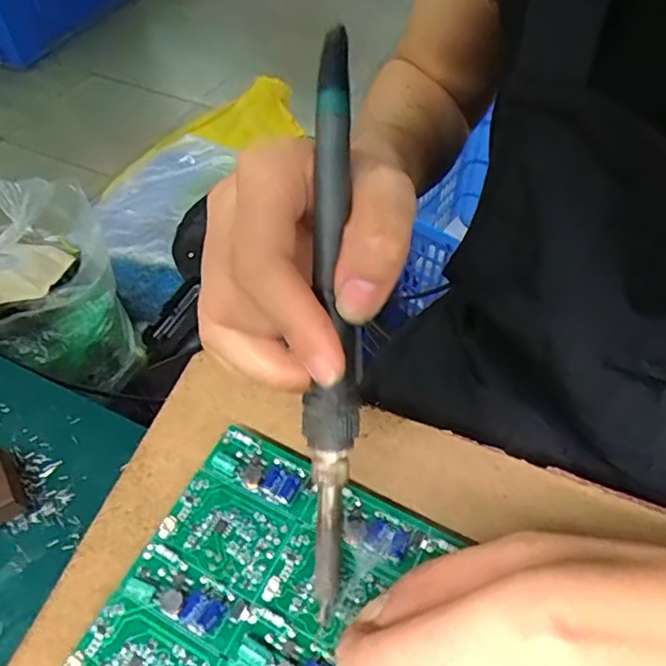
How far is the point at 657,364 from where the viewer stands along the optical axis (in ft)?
0.943

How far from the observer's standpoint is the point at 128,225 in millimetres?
874

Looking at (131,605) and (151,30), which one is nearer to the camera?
(131,605)

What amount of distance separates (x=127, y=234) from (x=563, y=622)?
33.45 inches

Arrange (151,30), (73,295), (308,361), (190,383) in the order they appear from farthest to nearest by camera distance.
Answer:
1. (151,30)
2. (73,295)
3. (190,383)
4. (308,361)

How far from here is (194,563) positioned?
0.204 m

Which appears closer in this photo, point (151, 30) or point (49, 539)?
point (49, 539)

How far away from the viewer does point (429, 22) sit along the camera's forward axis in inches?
12.65

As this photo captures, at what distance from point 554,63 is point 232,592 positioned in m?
0.231

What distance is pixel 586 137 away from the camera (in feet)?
0.753

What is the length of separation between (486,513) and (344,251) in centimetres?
12.3

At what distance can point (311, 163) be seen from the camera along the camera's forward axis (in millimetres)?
193

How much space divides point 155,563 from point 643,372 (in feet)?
0.832

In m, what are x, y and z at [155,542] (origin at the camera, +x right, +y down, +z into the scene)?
(-0.065, 0.077, 0.207)

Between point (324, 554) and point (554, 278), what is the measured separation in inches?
6.61

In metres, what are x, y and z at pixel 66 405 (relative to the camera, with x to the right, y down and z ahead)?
(-0.130, 0.035, 0.275)

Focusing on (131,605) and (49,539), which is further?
(49,539)

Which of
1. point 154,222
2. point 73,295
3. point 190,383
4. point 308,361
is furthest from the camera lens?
point 154,222

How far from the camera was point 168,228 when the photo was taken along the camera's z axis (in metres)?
0.879

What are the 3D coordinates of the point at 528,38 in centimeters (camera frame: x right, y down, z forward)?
(7.7, -11.5, 22.1)

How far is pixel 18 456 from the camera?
259 mm

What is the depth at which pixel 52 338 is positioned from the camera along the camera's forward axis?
0.539 meters

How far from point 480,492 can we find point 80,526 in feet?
0.559
